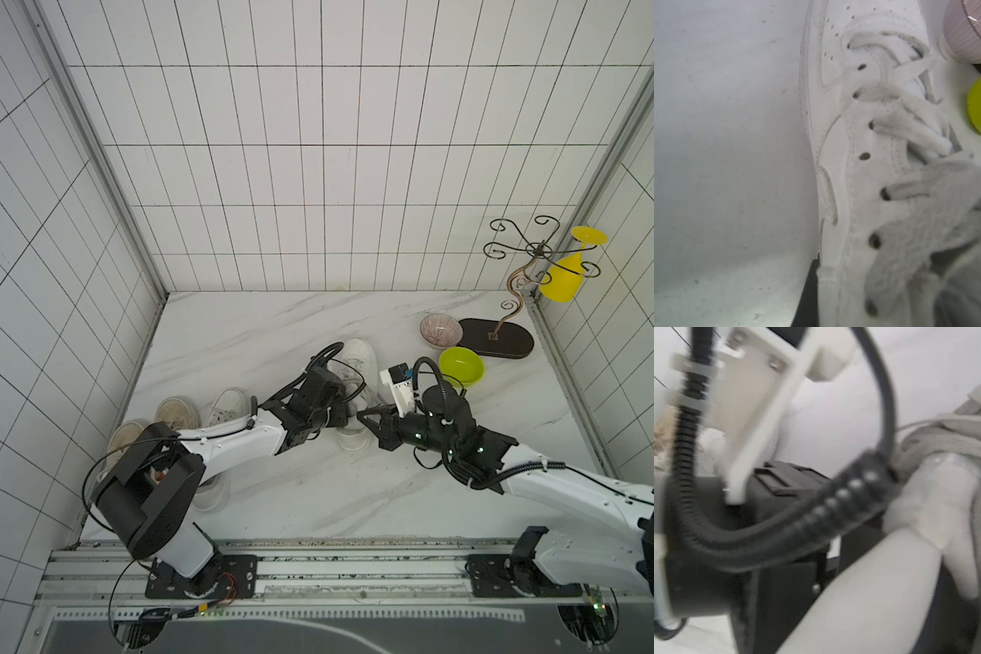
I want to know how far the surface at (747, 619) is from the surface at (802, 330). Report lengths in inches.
~3.8 in
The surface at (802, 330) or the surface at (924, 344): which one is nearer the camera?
Closer: the surface at (802, 330)
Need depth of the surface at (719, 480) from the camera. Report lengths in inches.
I'd estimate 5.5 in.
